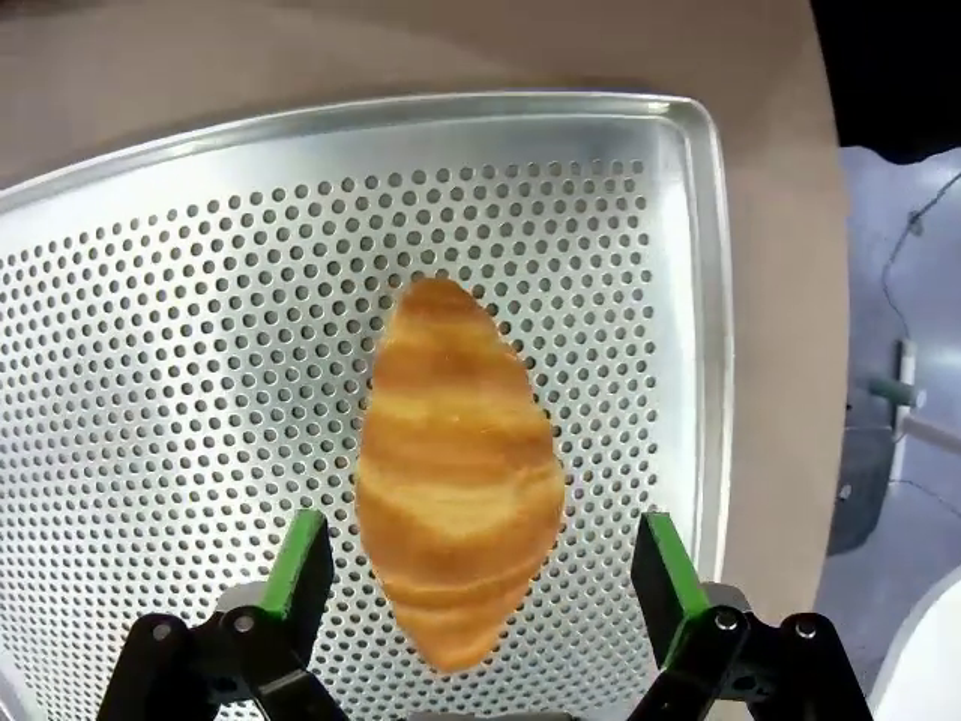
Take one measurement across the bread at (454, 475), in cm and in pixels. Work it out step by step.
Actual span ≈ 6.6 cm
Endpoints: (355, 475), (563, 475)
Span in pixels = 563 - 355 = 208 px
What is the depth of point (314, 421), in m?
0.19
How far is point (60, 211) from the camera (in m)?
0.16
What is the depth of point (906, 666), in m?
0.31
